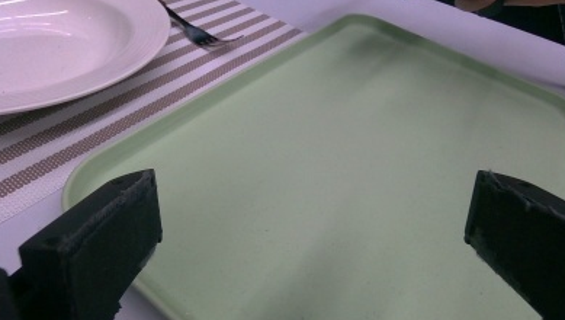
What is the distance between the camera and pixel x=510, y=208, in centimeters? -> 7 centimeters
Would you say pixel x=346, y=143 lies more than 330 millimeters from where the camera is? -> no
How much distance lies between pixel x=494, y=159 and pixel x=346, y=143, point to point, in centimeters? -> 12 centimeters
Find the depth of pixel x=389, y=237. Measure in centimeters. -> 19 centimeters
